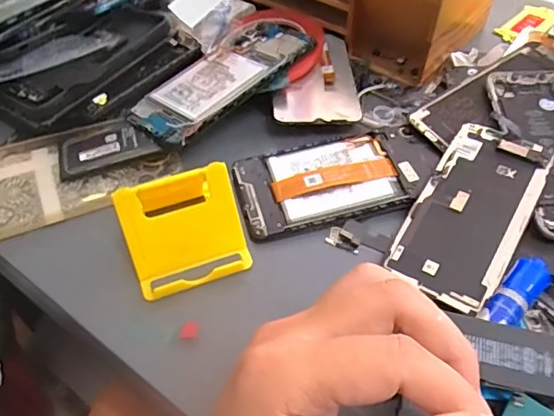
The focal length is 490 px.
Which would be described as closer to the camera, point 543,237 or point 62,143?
point 543,237

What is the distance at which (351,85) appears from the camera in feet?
1.339

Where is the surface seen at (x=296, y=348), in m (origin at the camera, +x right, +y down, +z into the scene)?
(0.007, 0.052, 0.182)

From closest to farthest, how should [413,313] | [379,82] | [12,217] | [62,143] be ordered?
[413,313], [12,217], [62,143], [379,82]

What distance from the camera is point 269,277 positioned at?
31.2 cm

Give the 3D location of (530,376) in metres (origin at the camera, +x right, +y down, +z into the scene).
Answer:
(0.130, 0.086, 0.252)

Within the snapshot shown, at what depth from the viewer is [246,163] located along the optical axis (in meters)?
0.365

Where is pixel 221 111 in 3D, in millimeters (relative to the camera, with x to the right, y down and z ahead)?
(-41, -73, 371)

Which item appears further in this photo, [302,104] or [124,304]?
[302,104]

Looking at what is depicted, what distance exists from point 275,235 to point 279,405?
0.549ft

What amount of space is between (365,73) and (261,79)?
10.4 cm

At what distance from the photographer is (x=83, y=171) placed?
0.363 metres

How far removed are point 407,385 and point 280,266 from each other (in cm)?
15.7

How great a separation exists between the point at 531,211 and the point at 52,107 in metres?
0.350

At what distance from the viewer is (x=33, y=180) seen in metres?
0.365

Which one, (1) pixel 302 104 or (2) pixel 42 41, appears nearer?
(1) pixel 302 104

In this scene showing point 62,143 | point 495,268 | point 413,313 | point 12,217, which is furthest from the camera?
point 62,143

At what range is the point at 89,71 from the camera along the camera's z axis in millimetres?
398

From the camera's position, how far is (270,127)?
40.1 centimetres

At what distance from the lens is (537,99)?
377mm

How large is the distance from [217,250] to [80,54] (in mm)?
213

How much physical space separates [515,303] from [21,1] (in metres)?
0.463

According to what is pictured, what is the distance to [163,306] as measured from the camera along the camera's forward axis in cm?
30.2
